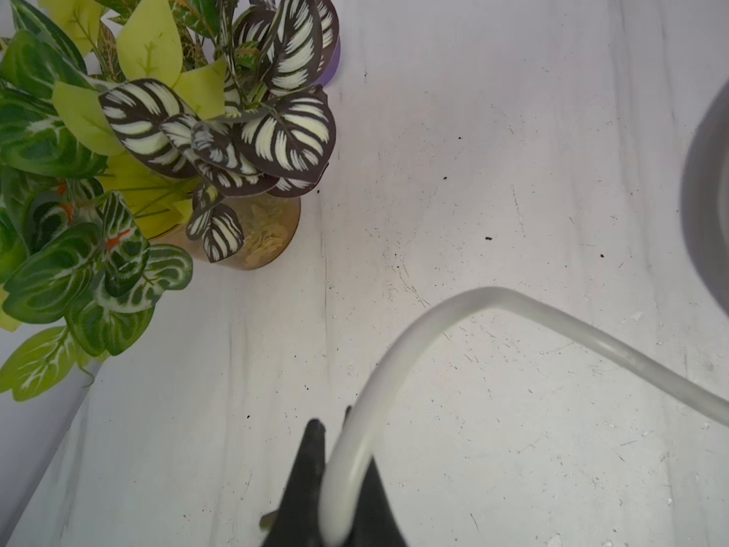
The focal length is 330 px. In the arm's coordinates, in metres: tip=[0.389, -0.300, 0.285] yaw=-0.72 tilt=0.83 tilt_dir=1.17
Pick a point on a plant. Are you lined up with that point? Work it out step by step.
Plant: at (26, 207)
Where the gripper would land if lowered straight down: (338, 437)
Offset right in the image ≈ -0.170 m
Offset up in the image ≈ 0.093 m
Image right, in the arm's axes = (cos(yaw), sin(yaw)) = (cos(-0.72), sin(-0.72)) = (0.752, -0.659)
Image up, in the arm's axes = (-sin(yaw), cos(yaw)) = (0.659, 0.752)
Move = offset right * image right + offset up * image up = -0.170 * (0.752, -0.659) + 0.093 * (0.659, 0.752) = (-0.067, 0.182) m
Goal = tip + move = (0.389, -0.300) + (-0.067, 0.182) = (0.322, -0.118) m
Length of the move = sqrt((-0.067)^2 + 0.182^2) = 0.194 m
Lined up (within 0.02 m)? 0.194 >= 0.02, so no
